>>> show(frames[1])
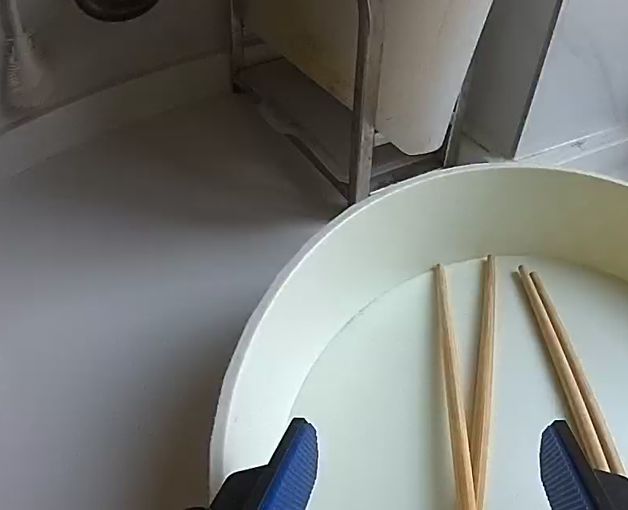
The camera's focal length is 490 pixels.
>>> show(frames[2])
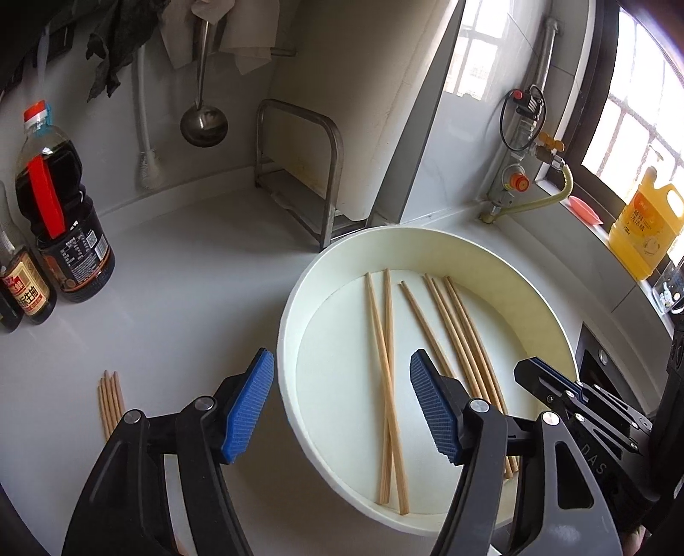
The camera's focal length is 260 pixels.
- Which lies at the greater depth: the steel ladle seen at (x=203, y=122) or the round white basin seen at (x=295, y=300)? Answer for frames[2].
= steel ladle
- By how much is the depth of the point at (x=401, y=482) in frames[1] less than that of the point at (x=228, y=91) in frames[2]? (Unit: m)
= 0.111
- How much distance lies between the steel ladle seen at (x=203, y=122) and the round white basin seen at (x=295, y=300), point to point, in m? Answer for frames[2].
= 0.277
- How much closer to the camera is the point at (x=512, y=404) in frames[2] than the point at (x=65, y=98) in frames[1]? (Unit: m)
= 0.162
